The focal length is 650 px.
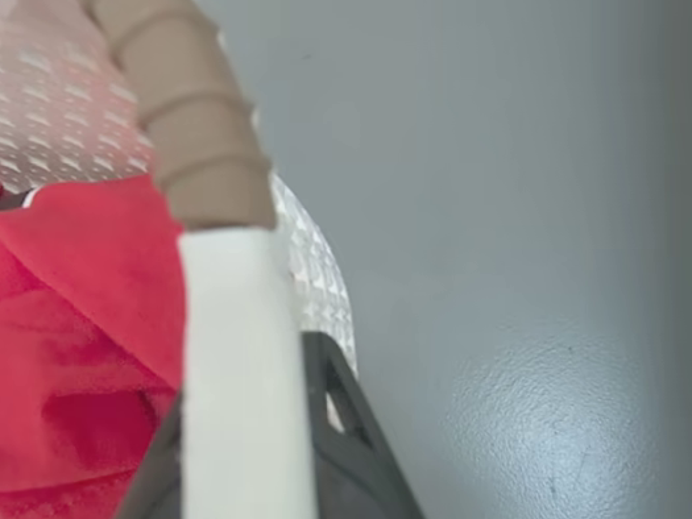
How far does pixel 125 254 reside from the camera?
143mm

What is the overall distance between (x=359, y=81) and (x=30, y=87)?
272mm

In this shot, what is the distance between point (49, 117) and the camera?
0.17 metres

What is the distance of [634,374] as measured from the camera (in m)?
0.34

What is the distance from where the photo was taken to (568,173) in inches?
14.77

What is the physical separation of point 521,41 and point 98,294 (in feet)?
1.10

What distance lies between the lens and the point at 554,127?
384mm

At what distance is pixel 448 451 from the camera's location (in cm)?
34.0

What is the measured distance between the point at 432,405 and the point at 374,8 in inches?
9.86

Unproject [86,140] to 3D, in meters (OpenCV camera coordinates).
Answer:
(-0.073, -0.034, 0.176)

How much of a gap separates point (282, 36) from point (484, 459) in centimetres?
28.7

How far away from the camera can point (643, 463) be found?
32.8cm

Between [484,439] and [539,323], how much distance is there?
6.7 centimetres

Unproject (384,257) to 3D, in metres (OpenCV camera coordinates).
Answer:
(0.020, 0.000, 0.365)

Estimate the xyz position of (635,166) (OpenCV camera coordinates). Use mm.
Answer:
(151, -48, 370)

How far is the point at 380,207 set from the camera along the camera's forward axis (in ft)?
1.23

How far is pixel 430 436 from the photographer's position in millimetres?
342

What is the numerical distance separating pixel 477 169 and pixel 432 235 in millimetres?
46
